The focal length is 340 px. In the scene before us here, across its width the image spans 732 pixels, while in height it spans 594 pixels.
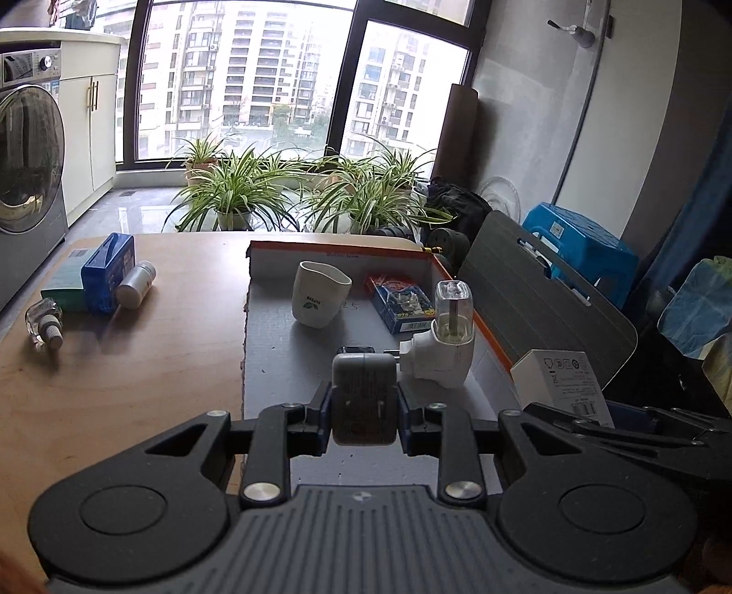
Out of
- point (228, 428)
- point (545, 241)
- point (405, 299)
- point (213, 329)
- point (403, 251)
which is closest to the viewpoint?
point (228, 428)

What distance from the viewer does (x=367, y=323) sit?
14.61 inches

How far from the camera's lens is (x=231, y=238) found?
0.47 m

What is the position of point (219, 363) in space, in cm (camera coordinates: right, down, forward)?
(-13.2, 4.5, 28.9)

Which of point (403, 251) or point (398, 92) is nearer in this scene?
point (403, 251)

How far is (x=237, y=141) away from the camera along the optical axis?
165.8 cm

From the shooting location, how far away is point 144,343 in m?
0.28

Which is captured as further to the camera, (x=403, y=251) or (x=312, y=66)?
(x=312, y=66)

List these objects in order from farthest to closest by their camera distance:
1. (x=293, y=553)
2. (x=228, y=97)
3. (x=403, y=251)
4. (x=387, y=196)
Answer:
(x=228, y=97)
(x=387, y=196)
(x=403, y=251)
(x=293, y=553)

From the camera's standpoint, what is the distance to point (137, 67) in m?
1.18

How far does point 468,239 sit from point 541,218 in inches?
18.30

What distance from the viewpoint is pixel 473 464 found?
70mm

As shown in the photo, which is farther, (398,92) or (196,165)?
(398,92)

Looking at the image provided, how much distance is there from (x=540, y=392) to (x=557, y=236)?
74.3cm

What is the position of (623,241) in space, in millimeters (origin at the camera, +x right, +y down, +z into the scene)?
(830, -230, 851)

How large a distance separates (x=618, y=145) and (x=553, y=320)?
30.32 inches

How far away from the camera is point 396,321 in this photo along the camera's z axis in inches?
14.11

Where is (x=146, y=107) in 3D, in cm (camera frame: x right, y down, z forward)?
(-123.1, -116.3, 136.7)

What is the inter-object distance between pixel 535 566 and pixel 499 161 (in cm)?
181.8

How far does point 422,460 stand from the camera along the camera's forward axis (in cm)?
24.8

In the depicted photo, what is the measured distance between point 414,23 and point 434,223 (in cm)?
125.4

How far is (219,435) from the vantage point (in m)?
0.08

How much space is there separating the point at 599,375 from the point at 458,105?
4.998 feet
